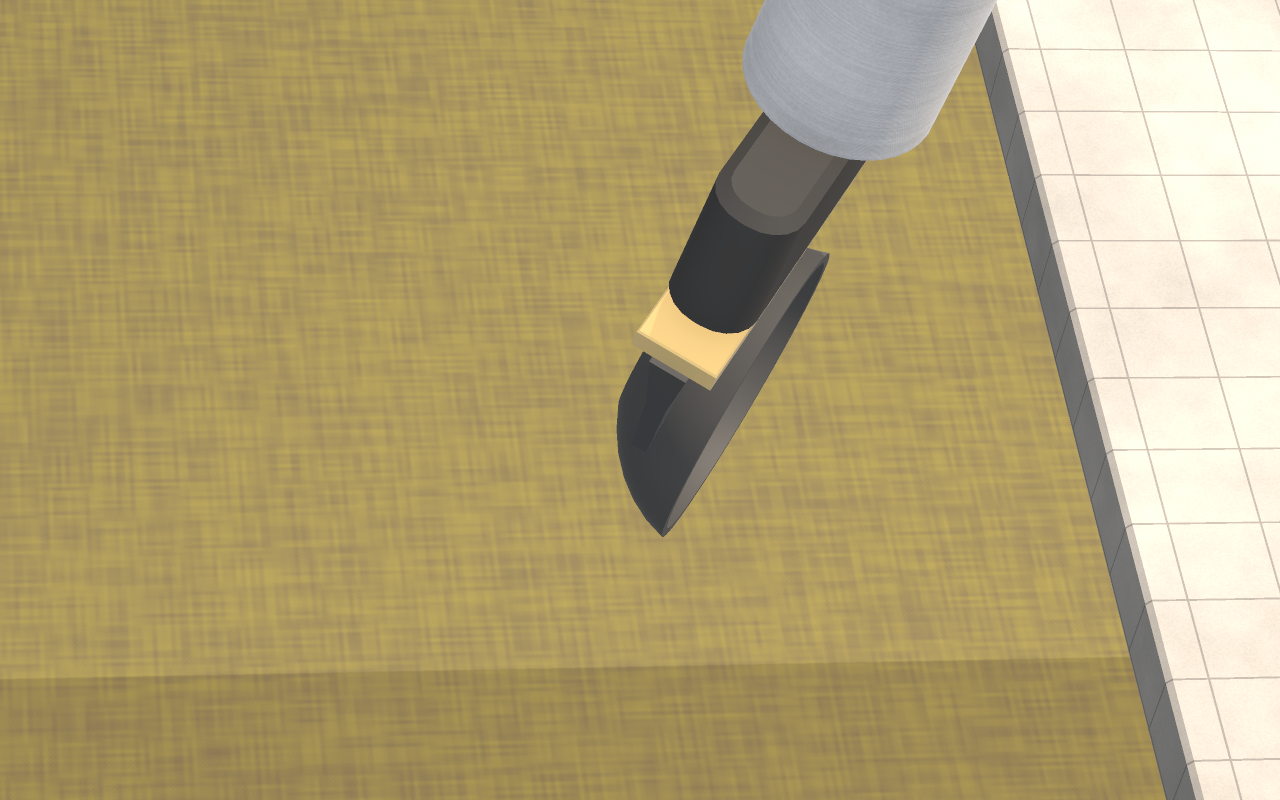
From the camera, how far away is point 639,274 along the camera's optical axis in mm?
2687

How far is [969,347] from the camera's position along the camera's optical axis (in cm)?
268.2

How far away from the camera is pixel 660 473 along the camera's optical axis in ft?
3.59

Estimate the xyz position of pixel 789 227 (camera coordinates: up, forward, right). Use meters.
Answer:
(0.043, 1.009, 0.037)

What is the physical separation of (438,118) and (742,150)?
1.75 meters

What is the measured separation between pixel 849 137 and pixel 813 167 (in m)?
0.01

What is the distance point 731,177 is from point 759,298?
0.04 metres

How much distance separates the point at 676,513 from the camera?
3.749ft

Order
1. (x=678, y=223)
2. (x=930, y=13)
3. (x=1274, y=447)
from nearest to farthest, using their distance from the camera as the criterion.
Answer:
(x=930, y=13)
(x=1274, y=447)
(x=678, y=223)

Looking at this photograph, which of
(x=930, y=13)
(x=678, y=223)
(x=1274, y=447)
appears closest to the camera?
(x=930, y=13)

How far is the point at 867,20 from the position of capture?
0.99 m

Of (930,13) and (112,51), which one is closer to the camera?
(930,13)

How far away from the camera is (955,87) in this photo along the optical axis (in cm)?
284.6

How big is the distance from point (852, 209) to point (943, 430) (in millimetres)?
200

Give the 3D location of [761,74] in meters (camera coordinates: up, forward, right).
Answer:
(0.082, 1.020, 0.030)

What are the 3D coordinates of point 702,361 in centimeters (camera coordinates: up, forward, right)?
(1.0, 103.2, 1.6)

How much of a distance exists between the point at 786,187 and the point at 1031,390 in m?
1.67

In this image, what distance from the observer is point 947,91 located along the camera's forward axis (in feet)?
3.35

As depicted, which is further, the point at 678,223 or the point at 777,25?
the point at 678,223

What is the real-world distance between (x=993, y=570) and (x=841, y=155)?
155.4 centimetres

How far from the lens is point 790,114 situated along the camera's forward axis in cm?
101.7

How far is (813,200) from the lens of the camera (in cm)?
101.6
